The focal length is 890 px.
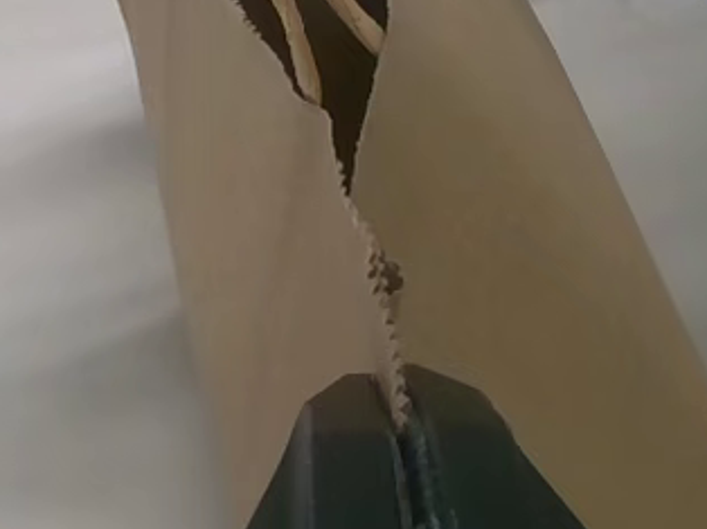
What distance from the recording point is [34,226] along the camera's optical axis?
1.175 ft

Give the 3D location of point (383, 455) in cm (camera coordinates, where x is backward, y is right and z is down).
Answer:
(-7.2, 0.3, 1.6)

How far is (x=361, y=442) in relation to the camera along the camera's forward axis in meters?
0.074

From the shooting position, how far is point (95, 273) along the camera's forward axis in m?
0.321

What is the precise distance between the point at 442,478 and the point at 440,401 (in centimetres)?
1.2

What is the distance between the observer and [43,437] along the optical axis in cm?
26.6

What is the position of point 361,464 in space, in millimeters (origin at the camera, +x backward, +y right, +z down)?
(-71, 1, 16)

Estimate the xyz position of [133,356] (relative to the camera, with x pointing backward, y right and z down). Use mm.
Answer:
(-281, -70, 30)

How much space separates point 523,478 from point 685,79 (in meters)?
0.265

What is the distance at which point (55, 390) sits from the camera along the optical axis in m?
0.281

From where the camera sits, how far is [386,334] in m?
0.087

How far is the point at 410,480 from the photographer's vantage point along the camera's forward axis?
7.0 centimetres

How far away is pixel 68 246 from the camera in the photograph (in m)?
0.339

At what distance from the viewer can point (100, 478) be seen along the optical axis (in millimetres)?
247
